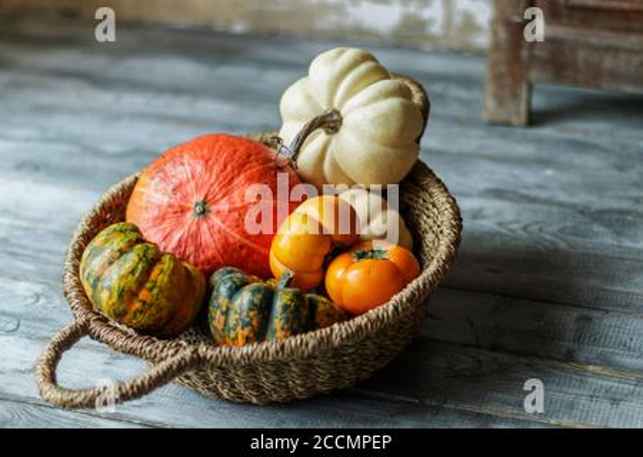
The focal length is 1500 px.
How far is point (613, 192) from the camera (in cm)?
185.8
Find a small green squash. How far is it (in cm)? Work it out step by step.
Location: (263, 309)
Edge pixels: (209, 304), (346, 314)
Size in the image = √((346 − 209)² + (314 − 304)²) = 137 px
Physical size ≈ 12.7 cm
Depth = focal length × physical size ÷ size in the image = 1500 × 12.7 ÷ 137 = 139.1 cm
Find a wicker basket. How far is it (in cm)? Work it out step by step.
Location: (267, 357)
Edge pixels: (36, 372), (450, 266)
Size in the image = √((450 − 36)² + (372 − 266)²) = 427 px
Physical size ≈ 39.7 cm
Depth = focal length × physical size ÷ size in the image = 1500 × 39.7 ÷ 427 = 139.5 cm
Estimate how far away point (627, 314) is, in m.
1.583
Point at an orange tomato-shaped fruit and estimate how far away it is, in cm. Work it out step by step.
Location: (369, 274)
Edge pixels: (327, 292), (415, 257)
Size in the image = √((415 − 327)² + (292 − 257)²) = 95 px
Physical size ≈ 8.9 cm
Depth = focal length × physical size ÷ size in the image = 1500 × 8.9 ÷ 95 = 140.5 cm
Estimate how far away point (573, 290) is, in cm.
163.7
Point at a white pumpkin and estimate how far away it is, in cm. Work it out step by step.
Location: (355, 119)
Edge pixels: (309, 70), (402, 179)
Size in the image = √((402 − 309)² + (179 − 70)²) = 143 px
Physical size ≈ 14.9 cm
Depth = focal length × physical size ÷ size in the image = 1500 × 14.9 ÷ 143 = 156.3 cm
